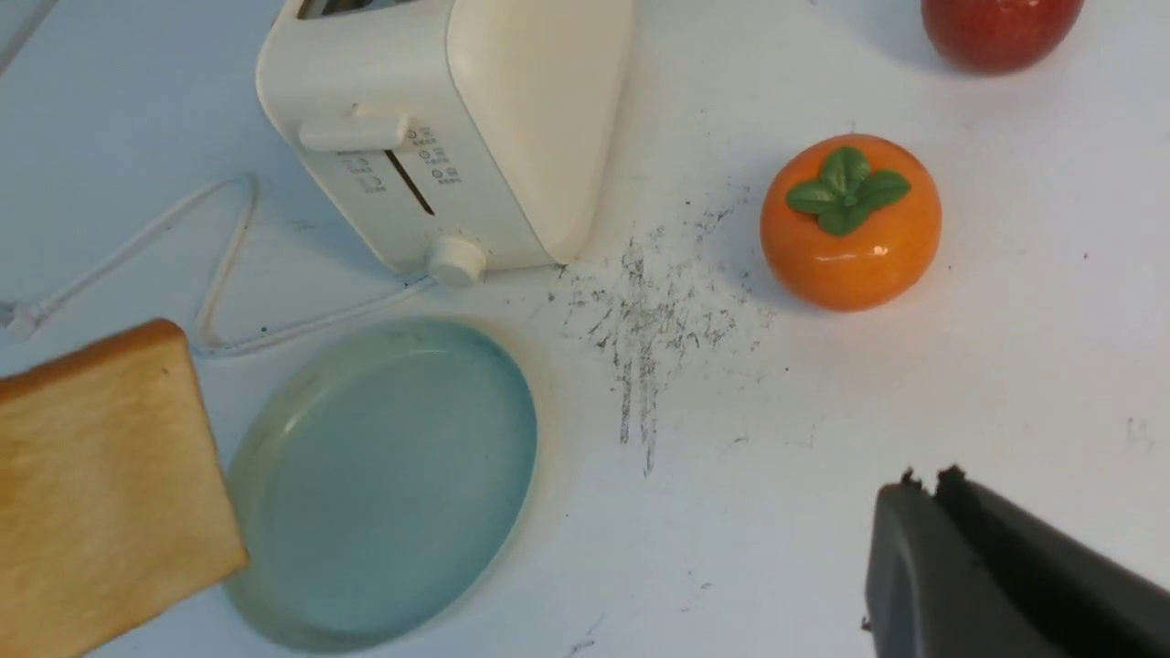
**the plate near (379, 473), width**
7.4 in

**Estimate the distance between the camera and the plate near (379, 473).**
17.9 in

